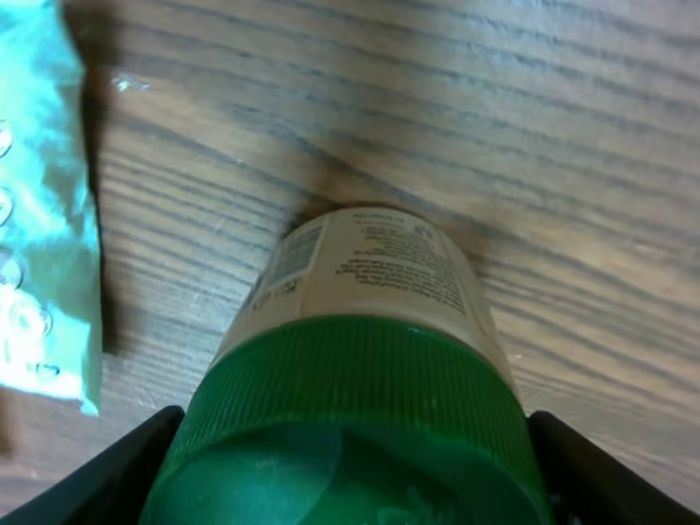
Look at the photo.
Tell which is farther away: the surface at <363, 107> or the surface at <264, 398>.
The surface at <363, 107>, by depth.
With the surface at <411, 365> as zero, what's the depth of the surface at <193, 120>?
Approximately 0.060 m.
what is distance of the surface at <659, 376> to the camera
Depth: 0.155 m.
Is the distance from the camera to the surface at <269, 388> smaller than the distance from the camera to the surface at <270, 98>? (Y/N)
Y
What is the direct line distance between the surface at <270, 98> and the surface at <269, 388>?
It comes to 0.087 m.
